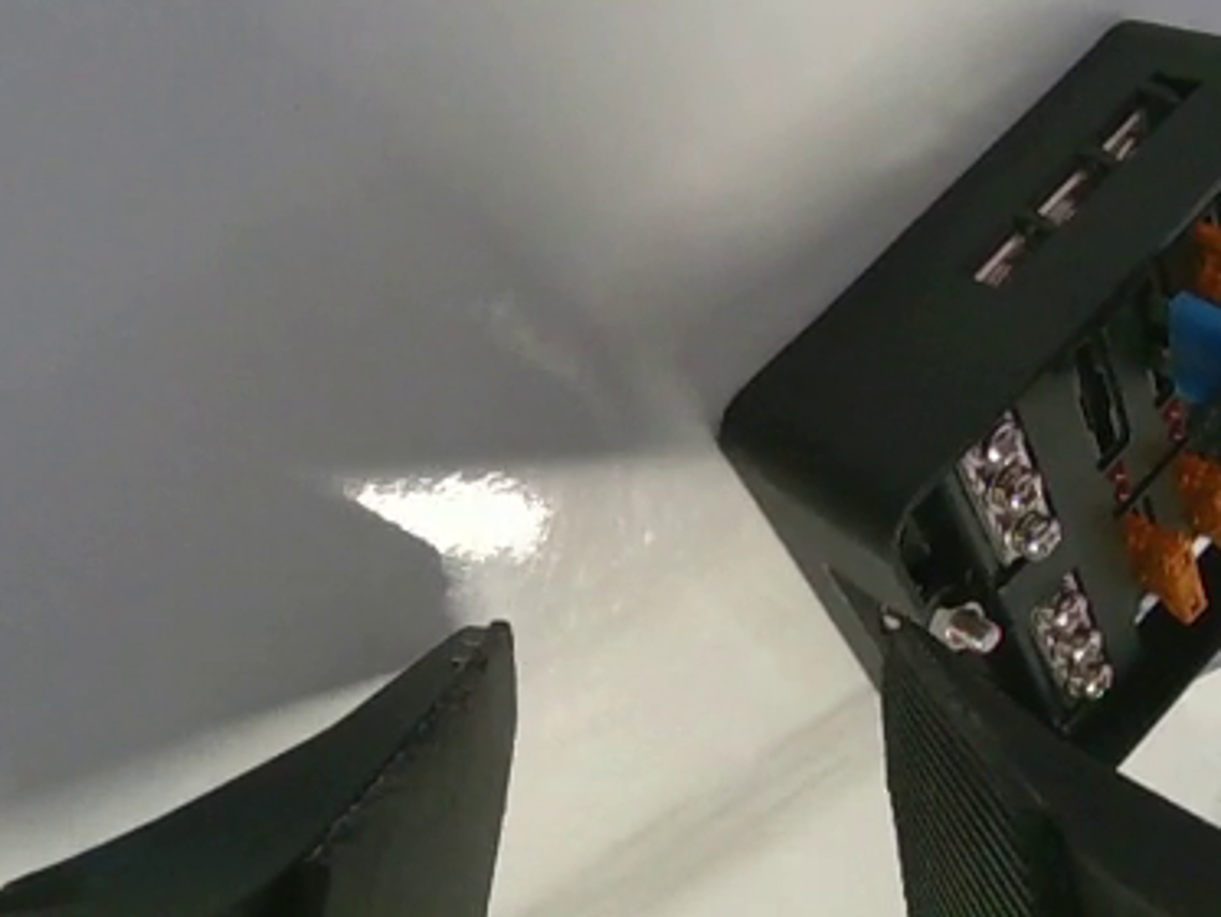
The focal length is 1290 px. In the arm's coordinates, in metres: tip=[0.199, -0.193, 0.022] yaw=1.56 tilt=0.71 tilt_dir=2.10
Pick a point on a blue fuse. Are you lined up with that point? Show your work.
Blue fuse: pixel (1219, 342)
Spot straight below the gripper: (561, 565)
Error right in the picture ~ 0.077 m
Error up in the picture ~ 0.024 m
Picture right, in the arm's axes = (cos(yaw), sin(yaw)) = (cos(1.56), sin(1.56)) = (0.011, 1.000)
Picture up, in the arm's axes = (-sin(yaw), cos(yaw)) = (-1.000, 0.011)
Move = error right * picture right + error up * picture up = 0.077 * (0.011, 1.000) + 0.024 * (-1.000, 0.011) = (-0.023, 0.077) m
Target = tip + move = (0.199, -0.193) + (-0.023, 0.077) = (0.176, -0.116) m
Length of the move = sqrt((-0.023)**2 + 0.077**2) = 0.080 m
Lined up (within 0.02 m)? 0.080 >= 0.02, so no
